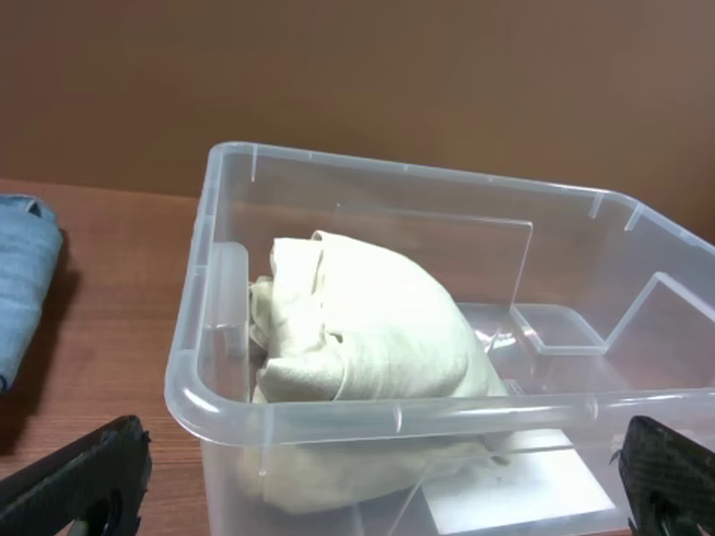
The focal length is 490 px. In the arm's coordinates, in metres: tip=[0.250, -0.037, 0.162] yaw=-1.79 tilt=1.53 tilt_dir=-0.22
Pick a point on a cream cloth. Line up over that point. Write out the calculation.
Cream cloth: pixel (339, 298)
Going straight down, the gripper lands: below the picture
Error right in the picture ≈ -0.013 m
Error up in the picture ≈ 0.200 m
Picture right, in the arm's axes = (cos(yaw), sin(yaw)) = (cos(-1.79), sin(-1.79)) = (-0.217, -0.976)
Picture up, in the arm's axes = (-sin(yaw), cos(yaw)) = (0.976, -0.217)
Move = error right × picture right + error up × picture up = -0.013 × (-0.217, -0.976) + 0.200 × (0.976, -0.217) = (0.198, -0.031) m
Target = tip + move = (0.250, -0.037) + (0.198, -0.031) = (0.448, -0.068) m
Distance to move = √(0.198² + (-0.031)²) = 0.200 m
Lined up already (within 0.02 m)? 0.200 ≥ 0.02, so no
